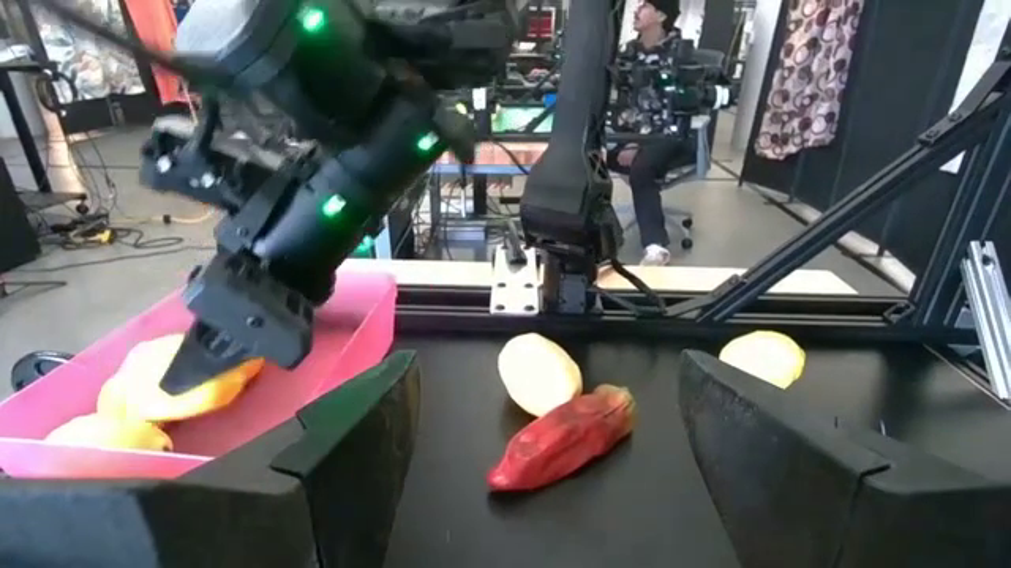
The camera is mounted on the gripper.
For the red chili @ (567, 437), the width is 1.7 inches.
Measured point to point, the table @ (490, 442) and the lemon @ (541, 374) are 2.5 inches apart.
